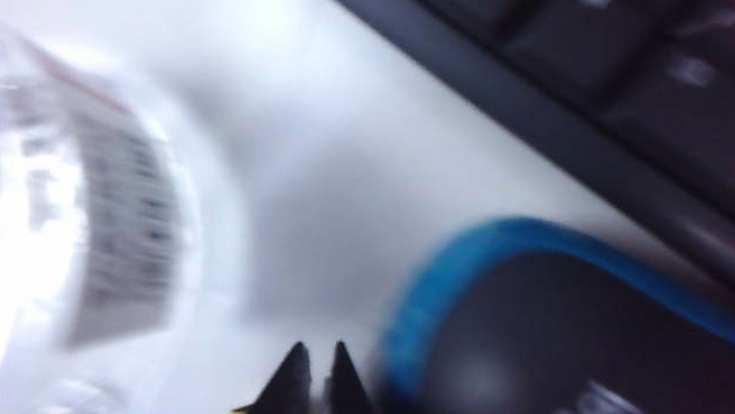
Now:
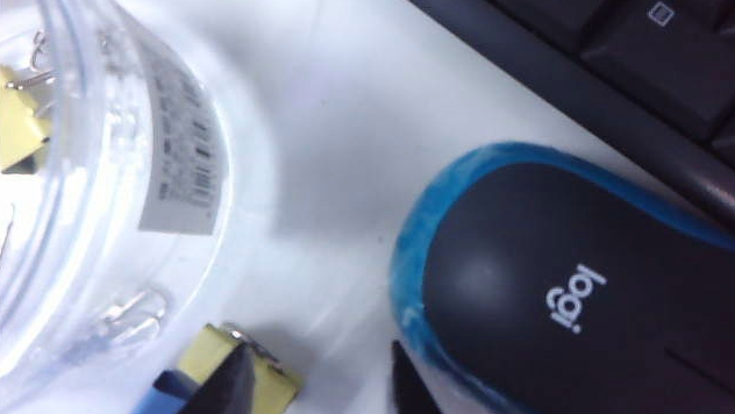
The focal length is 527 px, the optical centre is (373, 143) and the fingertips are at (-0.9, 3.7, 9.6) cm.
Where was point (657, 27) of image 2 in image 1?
[686, 84]
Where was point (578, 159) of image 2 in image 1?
[594, 242]
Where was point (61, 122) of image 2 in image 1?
out of view
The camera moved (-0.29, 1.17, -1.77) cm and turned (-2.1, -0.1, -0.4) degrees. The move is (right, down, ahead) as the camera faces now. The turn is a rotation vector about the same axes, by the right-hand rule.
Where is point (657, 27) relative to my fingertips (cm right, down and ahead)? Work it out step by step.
Same point in image 1: (686, 84)
Lens distortion: small
Without the rotation = (686, 84) rotated by (2.1, 0.1, 0.4) degrees = (689, 66)
Shift in y = 66 − 27 = 39 px
Pixels from centre = 66 − 143 = -77 px
Depth = (focal length × move down − pixels from centre × move ahead) / shift = (527 × 1.17 − (-77) × (-1.77)) / 39 = (616.59 − 136.29) / 39 = 480.3 / 39 = 12.3 cm
Right of the camera = (x − centre x) × depth / focal length = (657 − 373) × 12.3 / 527 = 6.6 cm
Down from the camera = (y − centre y) × depth / focal length = (27 − 143) × 12.3 / 527 = -2.7 cm
From the fingertips = (right, down, depth) − fingertips = (6.6, -2.7, 12.3) − (-0.9, 3.7, 9.6) = (7.5, -6.4, 2.7) cm
If I closed now, would that point be between the fingertips? no
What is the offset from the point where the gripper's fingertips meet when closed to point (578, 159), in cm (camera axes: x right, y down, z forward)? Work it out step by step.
Same point in image 1: (594, 242)
Lens distortion: small
Without the rotation = (594, 242) rotated by (2.1, 0.1, 0.4) degrees = (593, 224)
Shift in y = 224 − 159 = 65 px
Pixels from centre = 224 − 143 = 81 px
Depth = (focal length × move down − pixels from centre × move ahead) / shift = (527 × 1.17 − 81 × (-1.77)) / 65 = (616.59 − (-143.37)) / 65 = 759.96 / 65 = 11.7 cm
Right of the camera = (x − centre x) × depth / focal length = (578 − 373) × 11.7 / 527 = 4.6 cm
Down from the camera = (y − centre y) × depth / focal length = (159 − 143) × 11.7 / 527 = 0.4 cm
From the fingertips = (right, down, depth) − fingertips = (4.6, 0.4, 11.7) − (-0.9, 3.7, 9.6) = (5.5, -3.3, 2.1) cm
If I closed now, would that point be between the fingertips? no
